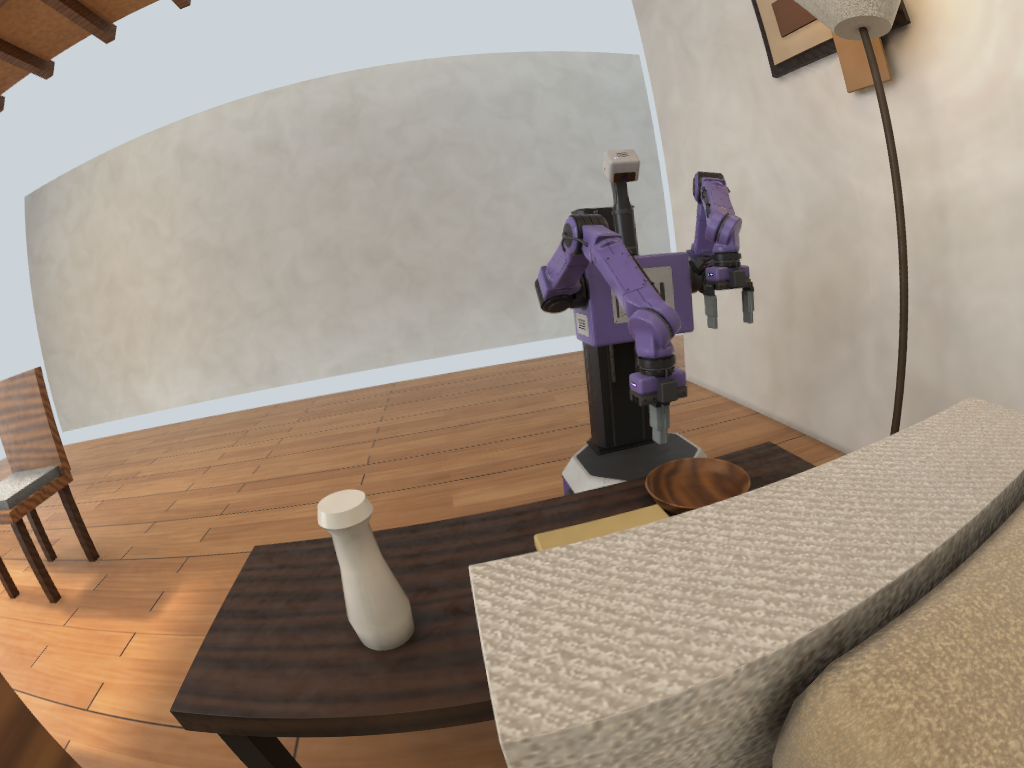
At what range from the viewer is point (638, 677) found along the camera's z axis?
0.227 m

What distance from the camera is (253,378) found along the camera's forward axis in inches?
194.36

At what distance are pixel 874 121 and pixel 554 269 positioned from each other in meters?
1.397

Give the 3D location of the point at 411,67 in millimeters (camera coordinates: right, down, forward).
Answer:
(-1172, -3691, 4422)

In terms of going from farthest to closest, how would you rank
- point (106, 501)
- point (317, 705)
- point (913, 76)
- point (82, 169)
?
point (82, 169) > point (106, 501) > point (913, 76) > point (317, 705)

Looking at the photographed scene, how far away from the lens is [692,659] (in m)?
0.231

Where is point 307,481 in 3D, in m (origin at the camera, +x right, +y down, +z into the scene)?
(-1.086, 0.518, 2.251)

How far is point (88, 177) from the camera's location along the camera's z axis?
385.3 centimetres

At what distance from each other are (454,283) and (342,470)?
3.206 meters

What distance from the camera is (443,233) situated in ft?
16.286

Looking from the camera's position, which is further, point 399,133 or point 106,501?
point 399,133

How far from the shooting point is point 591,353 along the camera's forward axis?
149.3 cm

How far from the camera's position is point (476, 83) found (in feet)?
15.085

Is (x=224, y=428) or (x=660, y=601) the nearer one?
(x=660, y=601)

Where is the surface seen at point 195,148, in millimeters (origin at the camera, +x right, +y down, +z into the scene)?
(-3827, -2847, 4152)

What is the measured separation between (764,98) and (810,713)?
93.25 inches

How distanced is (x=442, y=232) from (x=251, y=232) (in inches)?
89.23

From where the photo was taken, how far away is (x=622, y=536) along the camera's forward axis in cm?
37.6

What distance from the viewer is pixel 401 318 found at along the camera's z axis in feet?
16.739

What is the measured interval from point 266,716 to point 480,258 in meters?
5.013

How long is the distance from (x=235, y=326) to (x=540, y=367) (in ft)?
11.900

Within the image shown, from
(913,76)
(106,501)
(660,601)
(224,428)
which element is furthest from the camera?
(224,428)

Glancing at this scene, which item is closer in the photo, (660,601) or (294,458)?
(660,601)
